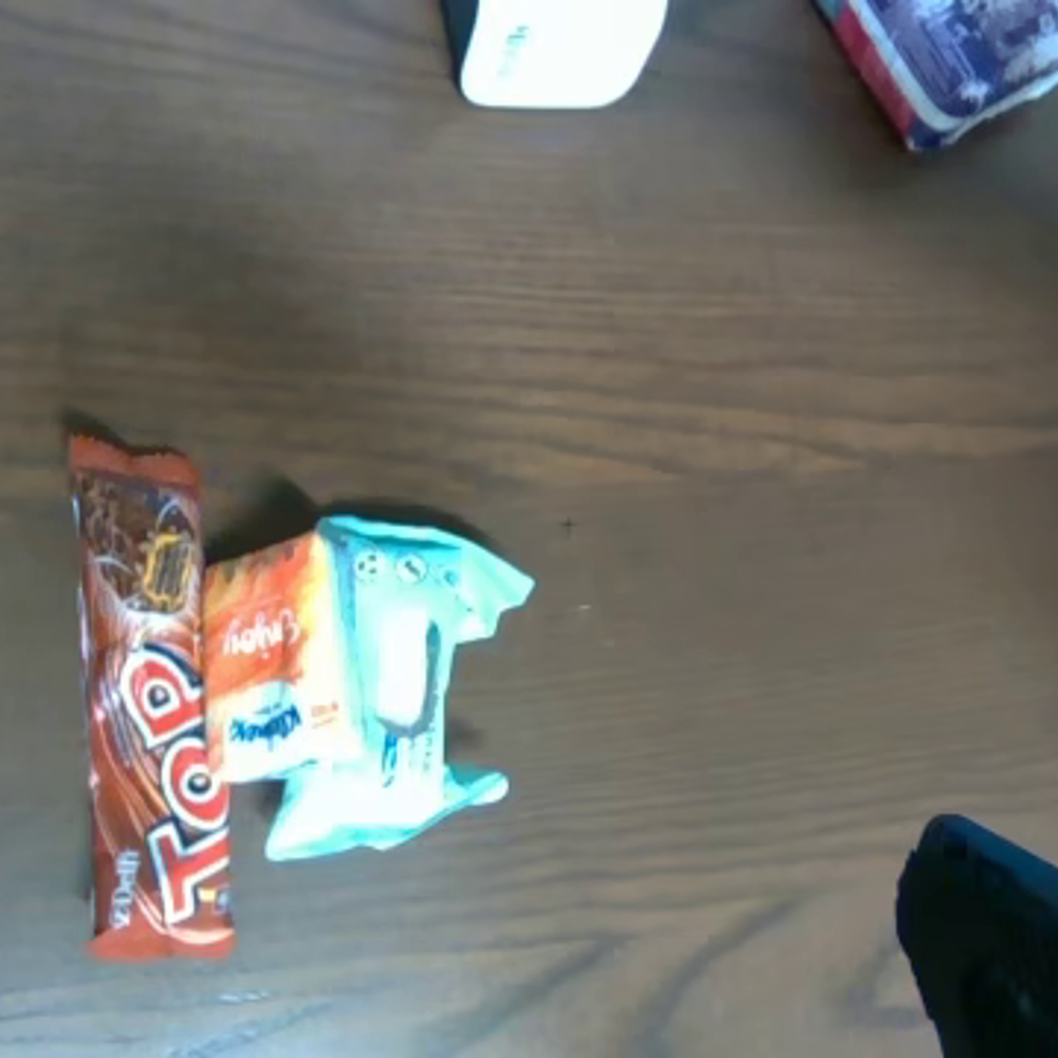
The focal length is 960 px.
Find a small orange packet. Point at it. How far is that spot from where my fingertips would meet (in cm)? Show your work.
Where the fingertips would meet: pixel (425, 869), depth ≈ 9.5 cm
Small orange packet: pixel (271, 618), depth ≈ 31.2 cm
Forward = object depth - fingertip depth = 31.2 - 9.5 = 21.7 cm
Right of the fingertips ≈ -5.2 cm
Down from the fingertips ≈ -0.5 cm
Straight-line distance = sqrt(forward^2 + right^2 + down^2) = sqrt(21.7^2 + (-5.2)^2 + (-0.5)^2) = 22.3 cm
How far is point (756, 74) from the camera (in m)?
0.498
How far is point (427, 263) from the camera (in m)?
0.417
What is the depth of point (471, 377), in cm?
40.9
